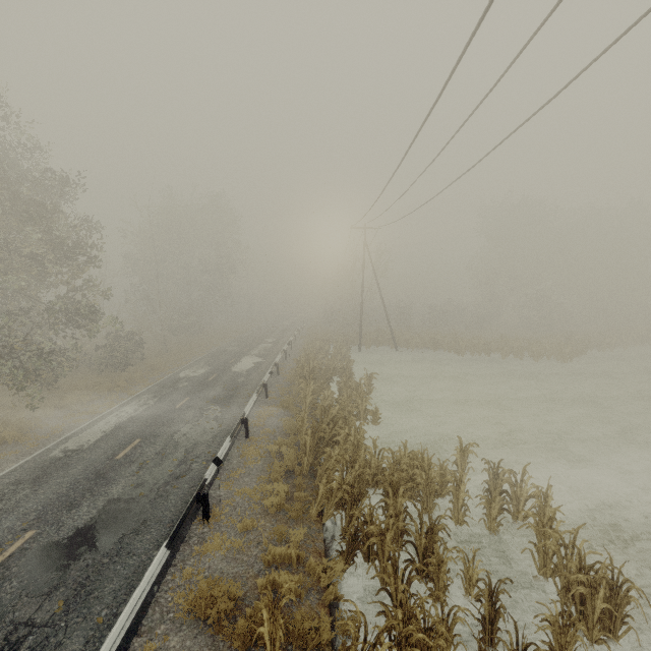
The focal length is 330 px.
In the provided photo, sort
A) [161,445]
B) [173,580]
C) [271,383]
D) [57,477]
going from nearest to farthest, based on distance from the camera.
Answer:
[173,580] → [57,477] → [161,445] → [271,383]

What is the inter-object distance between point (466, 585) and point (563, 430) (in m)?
11.5

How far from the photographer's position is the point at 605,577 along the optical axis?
230 inches

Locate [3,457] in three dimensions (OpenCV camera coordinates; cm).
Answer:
(-1260, 515, 1273)

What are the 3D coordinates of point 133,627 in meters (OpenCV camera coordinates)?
(-3.56, 5.60, 6.05)

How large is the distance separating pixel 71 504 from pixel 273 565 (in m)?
6.37

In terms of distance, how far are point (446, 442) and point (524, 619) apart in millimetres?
7808

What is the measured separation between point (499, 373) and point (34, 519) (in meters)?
26.0

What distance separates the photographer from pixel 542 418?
647 inches

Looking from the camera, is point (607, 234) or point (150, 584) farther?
point (607, 234)

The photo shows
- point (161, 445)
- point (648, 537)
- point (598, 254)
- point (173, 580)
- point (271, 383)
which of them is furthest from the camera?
point (598, 254)

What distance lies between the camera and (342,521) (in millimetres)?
8523

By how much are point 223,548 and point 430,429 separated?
10.7 meters

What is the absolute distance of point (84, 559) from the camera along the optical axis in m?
7.41

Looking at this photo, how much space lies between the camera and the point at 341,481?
8898 millimetres

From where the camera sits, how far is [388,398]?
2012cm

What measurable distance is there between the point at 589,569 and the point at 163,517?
9.73 meters

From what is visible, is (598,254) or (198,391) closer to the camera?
(198,391)

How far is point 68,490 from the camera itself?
9.97 m

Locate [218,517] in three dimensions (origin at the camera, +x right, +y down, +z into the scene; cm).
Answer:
(-293, 523, 888)

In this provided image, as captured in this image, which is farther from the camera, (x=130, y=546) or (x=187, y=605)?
(x=130, y=546)
